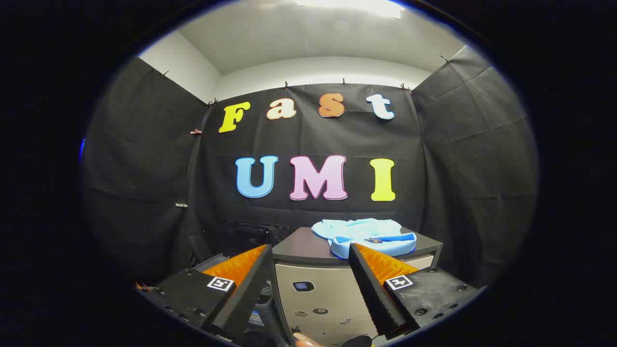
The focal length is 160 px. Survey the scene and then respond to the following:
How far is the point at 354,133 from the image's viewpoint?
981 millimetres

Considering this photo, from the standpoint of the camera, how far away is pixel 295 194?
93.3 centimetres

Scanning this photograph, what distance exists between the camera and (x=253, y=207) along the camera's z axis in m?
0.94

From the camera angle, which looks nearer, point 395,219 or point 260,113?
point 395,219

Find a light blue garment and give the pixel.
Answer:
(364, 235)

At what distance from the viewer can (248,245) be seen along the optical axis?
60.0cm

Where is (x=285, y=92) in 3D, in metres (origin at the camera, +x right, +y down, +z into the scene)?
(-0.238, -0.852, 1.138)

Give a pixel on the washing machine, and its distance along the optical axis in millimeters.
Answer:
[308,245], 350 millimeters

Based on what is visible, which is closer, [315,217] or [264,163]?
[315,217]

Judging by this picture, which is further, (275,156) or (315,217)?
(275,156)

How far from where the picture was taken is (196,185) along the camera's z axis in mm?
1021

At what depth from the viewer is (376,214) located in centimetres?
85.4

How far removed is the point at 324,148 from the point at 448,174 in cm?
82.6

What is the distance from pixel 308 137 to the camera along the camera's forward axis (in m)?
1.01

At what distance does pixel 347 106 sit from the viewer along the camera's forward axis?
1.03 meters

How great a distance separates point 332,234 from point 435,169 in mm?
886

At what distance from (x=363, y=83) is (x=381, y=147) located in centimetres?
78.6

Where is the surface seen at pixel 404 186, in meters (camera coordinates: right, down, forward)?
(0.571, 0.045, 0.869)

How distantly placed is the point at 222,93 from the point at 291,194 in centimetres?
195.4
